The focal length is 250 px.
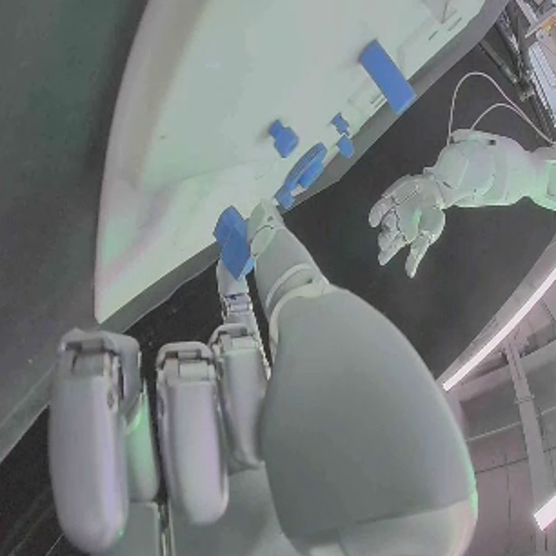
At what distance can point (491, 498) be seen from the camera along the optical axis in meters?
1.464

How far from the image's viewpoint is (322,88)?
0.428 ft

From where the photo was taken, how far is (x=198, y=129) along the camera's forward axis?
78 millimetres

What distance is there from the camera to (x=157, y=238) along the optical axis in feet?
0.485

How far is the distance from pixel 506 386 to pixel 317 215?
2.891 metres

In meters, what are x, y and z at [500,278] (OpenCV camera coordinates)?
(1.215, -0.037, 1.004)

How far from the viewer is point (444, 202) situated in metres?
0.339

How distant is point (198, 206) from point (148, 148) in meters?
0.104

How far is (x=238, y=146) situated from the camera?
0.362 feet

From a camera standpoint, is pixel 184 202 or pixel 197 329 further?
pixel 197 329

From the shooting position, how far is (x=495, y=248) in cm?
96.6

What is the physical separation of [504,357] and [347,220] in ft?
9.200

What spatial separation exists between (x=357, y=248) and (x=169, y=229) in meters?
0.963

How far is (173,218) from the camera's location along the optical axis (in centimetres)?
14.8

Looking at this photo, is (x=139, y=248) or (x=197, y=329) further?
(x=197, y=329)

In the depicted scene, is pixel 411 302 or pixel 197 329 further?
pixel 411 302

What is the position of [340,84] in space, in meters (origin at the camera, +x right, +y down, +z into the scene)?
(0.040, -0.105, 0.144)
